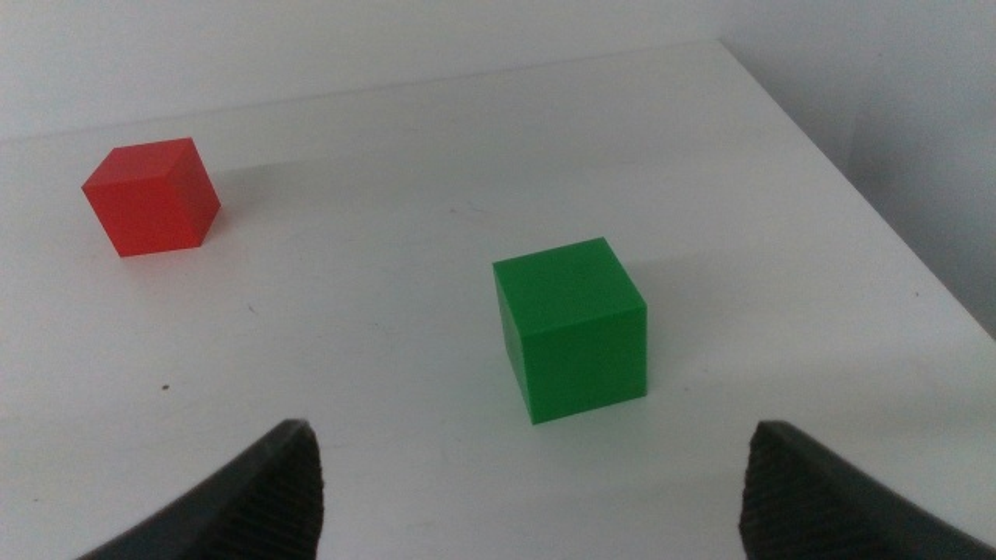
### The green cube — how far ahead of the fingertips along the approach axis in centimeters?
14.3 cm

### Does aligning the hand with the green cube involve moving right?
yes

